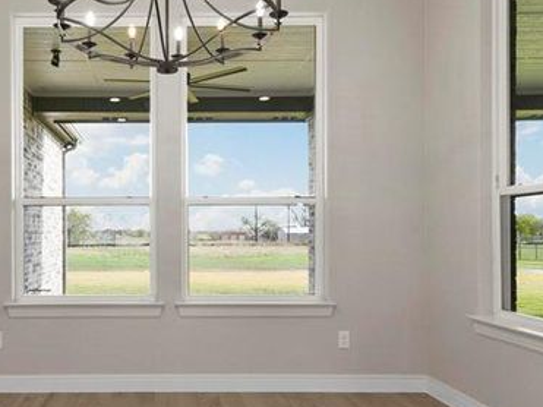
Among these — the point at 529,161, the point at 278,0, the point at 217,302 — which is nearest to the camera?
the point at 278,0

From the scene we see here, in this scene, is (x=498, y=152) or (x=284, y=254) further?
(x=284, y=254)

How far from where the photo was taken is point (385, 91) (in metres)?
4.45

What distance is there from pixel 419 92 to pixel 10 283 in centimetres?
311

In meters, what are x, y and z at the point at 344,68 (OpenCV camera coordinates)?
(0.46, -0.92, 4.40)

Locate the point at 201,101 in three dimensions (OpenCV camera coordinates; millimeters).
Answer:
(-521, -713, 4290)

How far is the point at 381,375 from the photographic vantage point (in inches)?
171

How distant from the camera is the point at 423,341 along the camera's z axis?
441 cm

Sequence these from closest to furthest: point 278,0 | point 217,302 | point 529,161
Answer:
1. point 278,0
2. point 529,161
3. point 217,302

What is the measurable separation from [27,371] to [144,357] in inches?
32.0

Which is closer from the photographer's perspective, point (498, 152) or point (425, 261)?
point (498, 152)

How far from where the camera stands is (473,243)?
383 cm

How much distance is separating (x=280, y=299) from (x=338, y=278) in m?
0.42

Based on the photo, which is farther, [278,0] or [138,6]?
[138,6]

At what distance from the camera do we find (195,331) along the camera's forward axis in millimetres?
4125

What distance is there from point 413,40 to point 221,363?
2.59 meters

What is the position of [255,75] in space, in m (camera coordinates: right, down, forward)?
(-0.15, -0.90, 4.38)

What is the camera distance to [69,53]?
13.5 ft

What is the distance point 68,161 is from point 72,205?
0.32m

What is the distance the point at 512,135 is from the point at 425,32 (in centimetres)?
117

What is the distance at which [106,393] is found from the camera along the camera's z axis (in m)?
3.93

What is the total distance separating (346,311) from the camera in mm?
4336

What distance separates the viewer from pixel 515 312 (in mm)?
3614
